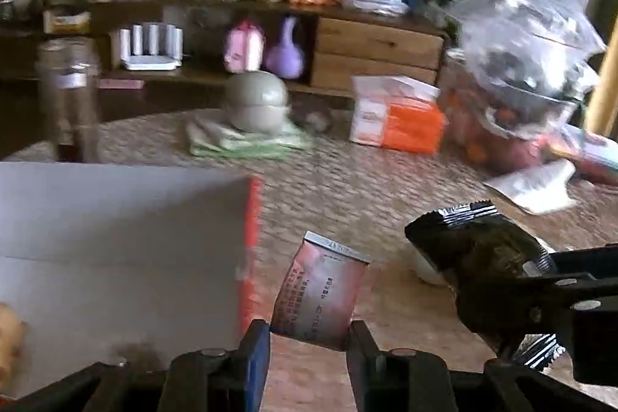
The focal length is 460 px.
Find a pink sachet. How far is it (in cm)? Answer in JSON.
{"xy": [319, 293], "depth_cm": 15.8}
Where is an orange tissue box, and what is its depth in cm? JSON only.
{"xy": [397, 116], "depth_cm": 64.2}
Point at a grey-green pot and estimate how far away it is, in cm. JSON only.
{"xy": [256, 101], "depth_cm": 60.4}
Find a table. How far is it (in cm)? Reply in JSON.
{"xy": [361, 183], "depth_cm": 58.1}
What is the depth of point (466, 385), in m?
0.089
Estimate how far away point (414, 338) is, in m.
0.378
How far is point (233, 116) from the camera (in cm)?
62.2
